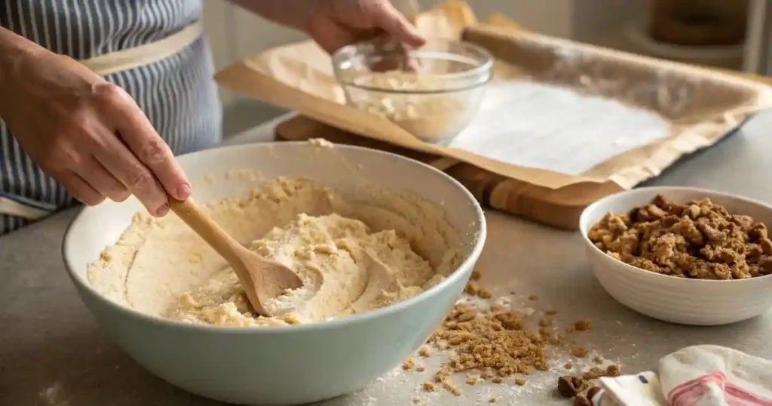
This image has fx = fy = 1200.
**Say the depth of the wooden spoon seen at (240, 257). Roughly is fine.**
87 cm.

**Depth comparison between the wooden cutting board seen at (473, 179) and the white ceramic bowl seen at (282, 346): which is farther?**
The wooden cutting board.

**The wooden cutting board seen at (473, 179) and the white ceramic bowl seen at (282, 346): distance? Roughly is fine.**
40 cm.

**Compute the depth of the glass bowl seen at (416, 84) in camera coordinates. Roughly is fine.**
123 cm.

